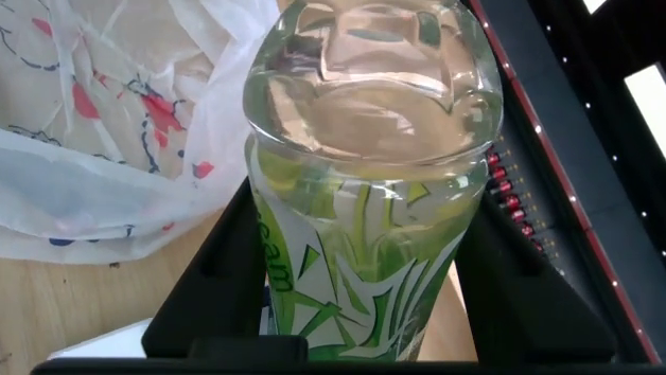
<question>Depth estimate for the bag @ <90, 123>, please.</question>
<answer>I'd estimate 233 millimetres.</answer>
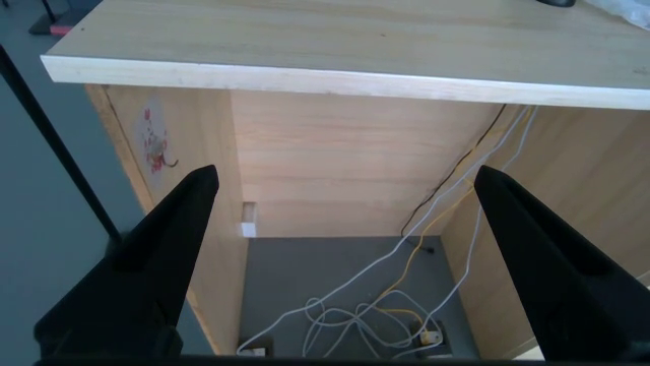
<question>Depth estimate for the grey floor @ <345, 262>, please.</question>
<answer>I'd estimate 1218 millimetres.</answer>
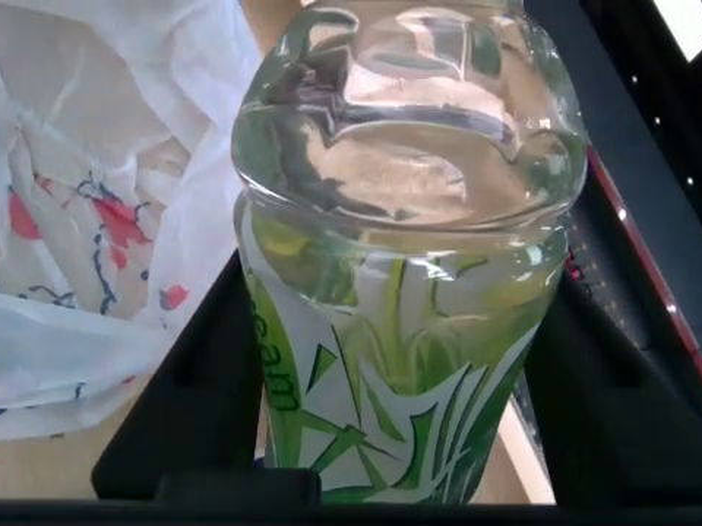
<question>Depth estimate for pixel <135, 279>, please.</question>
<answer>I'd estimate 311 millimetres.</answer>
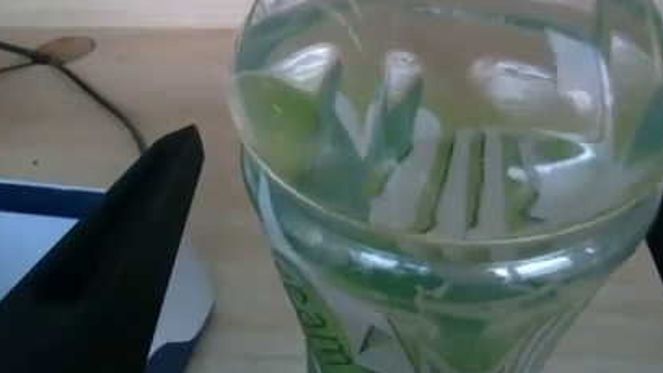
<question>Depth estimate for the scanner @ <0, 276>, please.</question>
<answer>I'd estimate 194 millimetres.</answer>
